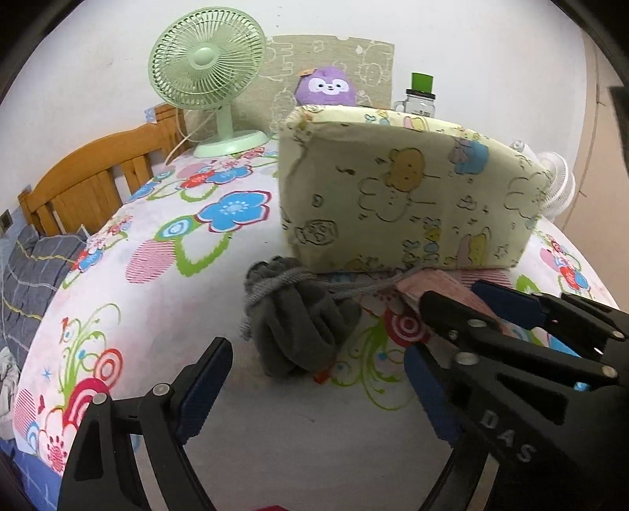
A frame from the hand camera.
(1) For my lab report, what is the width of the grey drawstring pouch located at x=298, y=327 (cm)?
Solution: 5.3cm.
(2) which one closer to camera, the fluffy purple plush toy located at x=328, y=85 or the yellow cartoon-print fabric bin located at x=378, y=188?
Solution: The yellow cartoon-print fabric bin.
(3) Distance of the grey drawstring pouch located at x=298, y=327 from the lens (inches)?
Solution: 4.1in.
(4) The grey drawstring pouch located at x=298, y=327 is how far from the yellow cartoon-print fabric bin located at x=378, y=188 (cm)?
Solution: 8.1cm.
